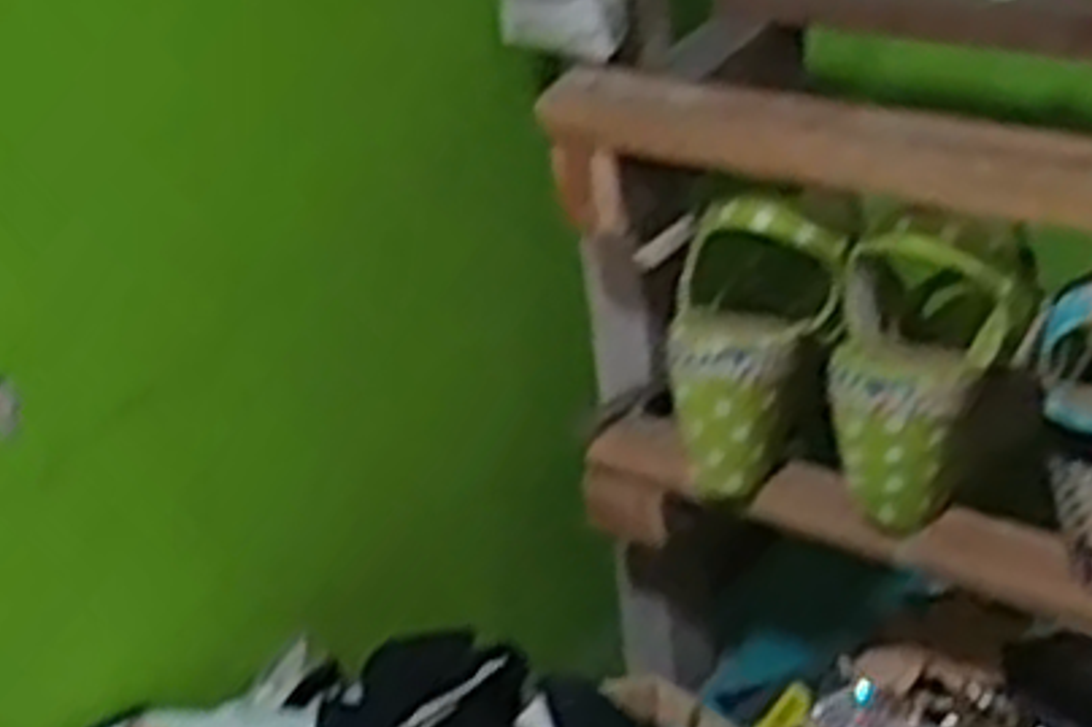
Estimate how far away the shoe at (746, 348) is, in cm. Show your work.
Opposite edges: (791, 198), (700, 499)
Real size parallel to the image plane ≈ 14.9 cm
Size in the image = √((791 − 700)² + (499 − 198)²) = 314 px
Focal length ≈ 1680 px
Distance = focal length × real size ÷ size in the image = 1680 × 14.9 ÷ 314 = 79.7 cm
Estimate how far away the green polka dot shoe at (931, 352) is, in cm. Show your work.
Opposite edges: (949, 217), (892, 536)
Real size parallel to the image plane ≈ 14.6 cm
Size in the image = √((949 − 892)² + (536 − 217)²) = 324 px
Distance = focal length × real size ÷ size in the image = 1680 × 14.6 ÷ 324 = 75.7 cm
